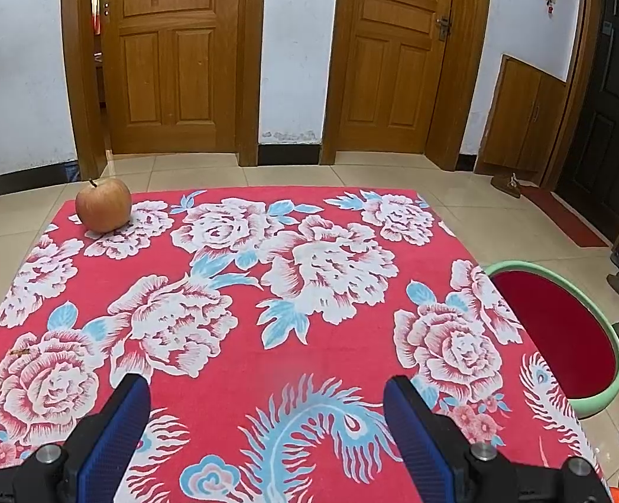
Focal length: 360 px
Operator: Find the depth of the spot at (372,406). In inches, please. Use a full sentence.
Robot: The camera sees the spot at (372,406) at a depth of 9.9 in.
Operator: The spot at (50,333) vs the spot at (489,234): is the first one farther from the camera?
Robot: No
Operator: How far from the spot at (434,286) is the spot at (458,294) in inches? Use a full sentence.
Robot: In the real scene, the spot at (458,294) and the spot at (434,286) are separated by 1.1 in, point to point.
